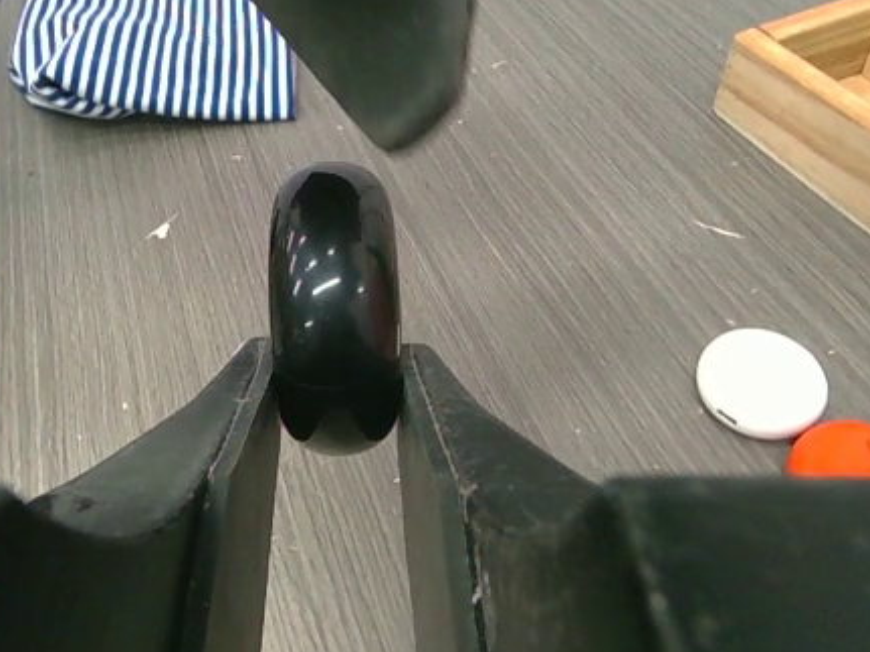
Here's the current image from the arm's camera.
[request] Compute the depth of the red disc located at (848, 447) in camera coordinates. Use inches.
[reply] 11.5
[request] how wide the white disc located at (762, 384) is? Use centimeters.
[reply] 4.9
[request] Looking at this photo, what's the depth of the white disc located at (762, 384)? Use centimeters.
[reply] 32.1
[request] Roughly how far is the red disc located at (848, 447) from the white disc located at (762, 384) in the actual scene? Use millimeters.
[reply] 38
